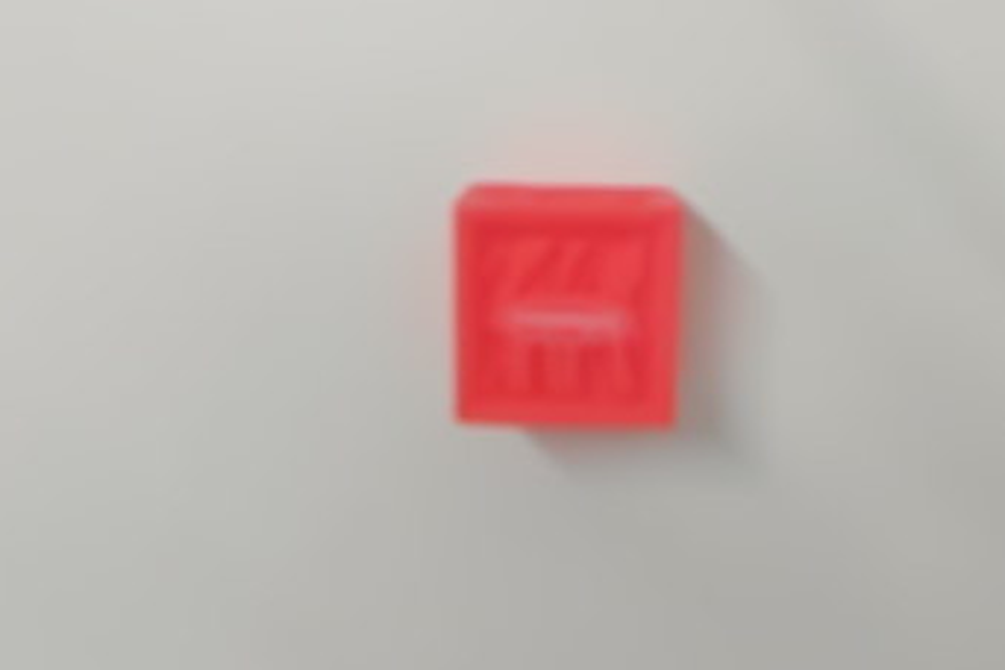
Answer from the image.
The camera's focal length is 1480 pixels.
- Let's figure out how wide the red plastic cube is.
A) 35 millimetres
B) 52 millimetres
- B
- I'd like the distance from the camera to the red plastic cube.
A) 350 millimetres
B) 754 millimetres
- A
